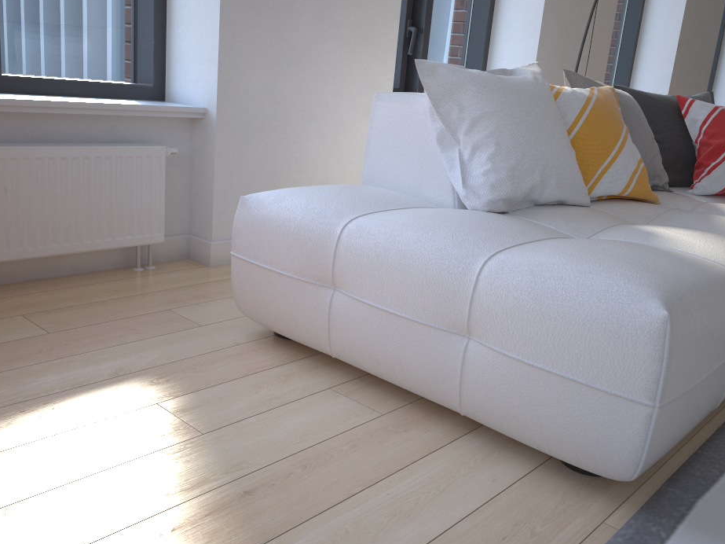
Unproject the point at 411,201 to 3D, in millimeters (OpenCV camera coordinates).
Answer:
(143, -203, 2010)

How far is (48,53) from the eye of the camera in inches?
100

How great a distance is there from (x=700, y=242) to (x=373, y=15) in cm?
186

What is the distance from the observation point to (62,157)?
7.37ft

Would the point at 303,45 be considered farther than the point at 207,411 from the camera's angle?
Yes

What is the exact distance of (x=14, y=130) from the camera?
2221mm

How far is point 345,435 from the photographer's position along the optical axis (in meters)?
1.52

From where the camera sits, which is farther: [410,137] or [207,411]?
[410,137]

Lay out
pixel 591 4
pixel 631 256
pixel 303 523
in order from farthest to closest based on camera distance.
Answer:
pixel 591 4 > pixel 631 256 > pixel 303 523

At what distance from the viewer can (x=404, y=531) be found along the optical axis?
1213 mm

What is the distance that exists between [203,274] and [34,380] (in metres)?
1.01

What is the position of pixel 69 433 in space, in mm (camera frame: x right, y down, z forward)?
(-599, 330, 1429)

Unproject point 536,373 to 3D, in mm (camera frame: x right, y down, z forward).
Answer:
(347, 201, 1382)

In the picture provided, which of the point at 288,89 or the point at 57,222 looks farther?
the point at 288,89

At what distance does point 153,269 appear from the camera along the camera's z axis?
262cm

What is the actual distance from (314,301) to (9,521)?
0.87 meters

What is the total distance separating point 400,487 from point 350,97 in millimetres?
2109

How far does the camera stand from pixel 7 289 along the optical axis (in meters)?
2.25

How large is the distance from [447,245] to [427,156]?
65cm

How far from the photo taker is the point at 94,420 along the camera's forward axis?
149cm

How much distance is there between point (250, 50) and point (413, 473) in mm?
1825

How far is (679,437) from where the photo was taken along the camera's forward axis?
4.66ft

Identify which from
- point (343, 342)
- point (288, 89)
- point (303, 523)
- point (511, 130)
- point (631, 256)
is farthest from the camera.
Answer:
point (288, 89)
